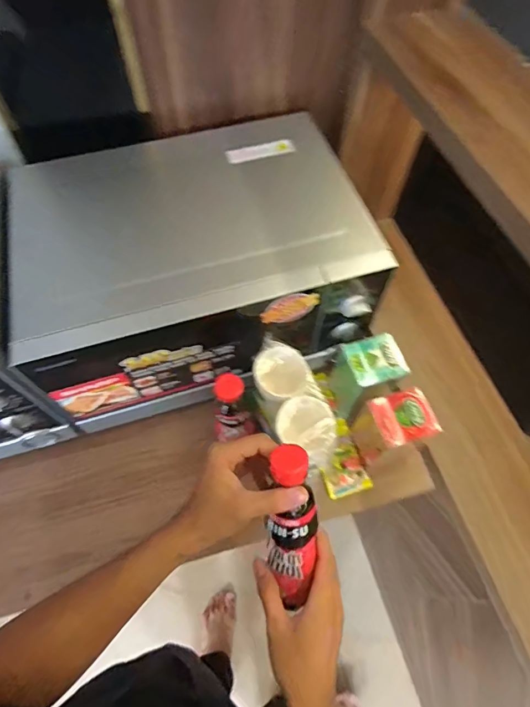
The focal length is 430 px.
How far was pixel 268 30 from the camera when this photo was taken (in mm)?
565

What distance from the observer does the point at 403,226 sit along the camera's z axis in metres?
0.903

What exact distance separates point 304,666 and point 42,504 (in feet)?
1.533

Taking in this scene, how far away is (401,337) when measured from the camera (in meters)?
0.821

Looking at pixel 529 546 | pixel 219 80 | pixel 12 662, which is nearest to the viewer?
pixel 12 662

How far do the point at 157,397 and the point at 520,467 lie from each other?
0.585 meters

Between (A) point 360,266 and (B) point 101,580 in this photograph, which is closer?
(B) point 101,580

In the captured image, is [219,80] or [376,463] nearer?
[219,80]

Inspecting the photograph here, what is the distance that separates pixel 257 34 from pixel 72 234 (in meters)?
0.388

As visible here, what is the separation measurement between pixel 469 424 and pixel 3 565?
755 mm

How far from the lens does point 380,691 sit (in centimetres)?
127.4

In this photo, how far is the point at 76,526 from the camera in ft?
2.233

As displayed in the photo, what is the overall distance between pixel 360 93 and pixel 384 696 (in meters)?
1.481

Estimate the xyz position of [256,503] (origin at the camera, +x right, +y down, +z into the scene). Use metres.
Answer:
(-0.008, 0.134, 0.404)

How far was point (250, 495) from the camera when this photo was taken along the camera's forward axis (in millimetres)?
408

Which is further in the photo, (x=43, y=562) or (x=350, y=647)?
(x=350, y=647)

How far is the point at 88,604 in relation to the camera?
16.06 inches

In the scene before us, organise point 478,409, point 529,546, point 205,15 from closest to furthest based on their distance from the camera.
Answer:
point 205,15
point 529,546
point 478,409

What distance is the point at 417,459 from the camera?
28.10 inches

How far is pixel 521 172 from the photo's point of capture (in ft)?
1.395

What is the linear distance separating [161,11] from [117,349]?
0.439 meters

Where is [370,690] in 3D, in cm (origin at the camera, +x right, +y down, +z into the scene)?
(28.8, 90.7, 127.5)

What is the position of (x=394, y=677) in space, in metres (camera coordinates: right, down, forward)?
(0.353, 0.876, 1.278)
